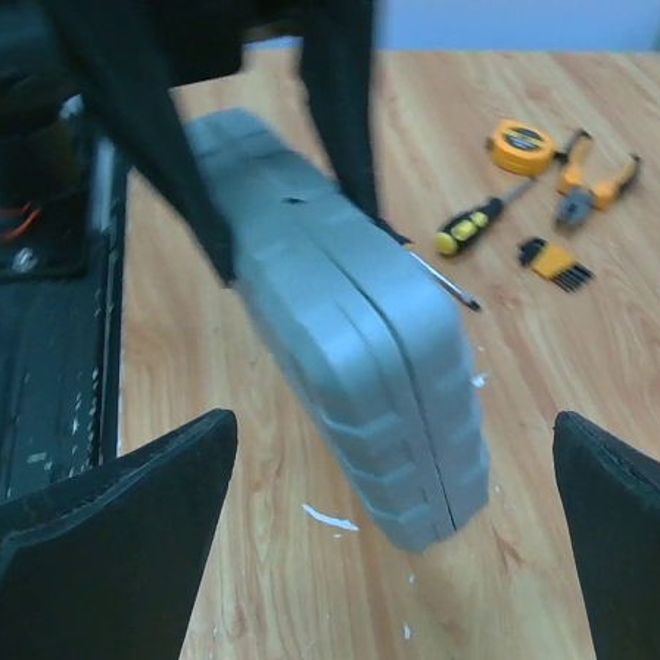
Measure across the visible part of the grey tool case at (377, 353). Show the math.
Actual size: about 20.0 cm
Edges: (228, 109), (476, 513)
Size in the image = sqrt((476 - 228)^2 + (513 - 109)^2) = 474 px
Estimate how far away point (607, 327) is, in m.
0.438
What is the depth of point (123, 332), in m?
0.376
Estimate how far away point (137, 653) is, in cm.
9.8
